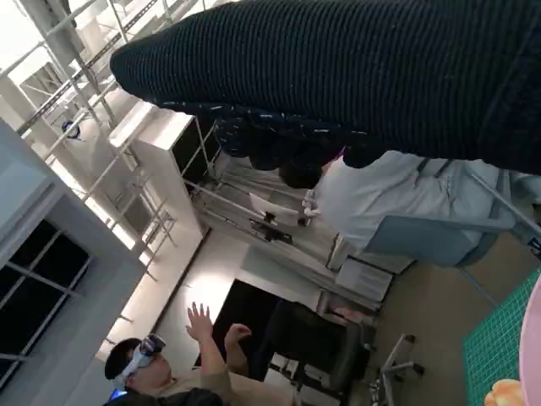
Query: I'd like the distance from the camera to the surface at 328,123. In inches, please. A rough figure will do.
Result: I'd say 3in.
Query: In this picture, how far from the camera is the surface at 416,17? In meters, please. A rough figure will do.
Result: That's 0.07m.
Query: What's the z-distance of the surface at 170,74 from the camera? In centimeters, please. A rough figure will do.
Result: I'd say 9cm.
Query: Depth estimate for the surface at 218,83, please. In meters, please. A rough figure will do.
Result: 0.09m, roughly.
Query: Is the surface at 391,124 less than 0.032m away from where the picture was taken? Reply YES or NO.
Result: NO
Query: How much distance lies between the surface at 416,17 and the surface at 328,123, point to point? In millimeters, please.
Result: My estimate is 27mm.
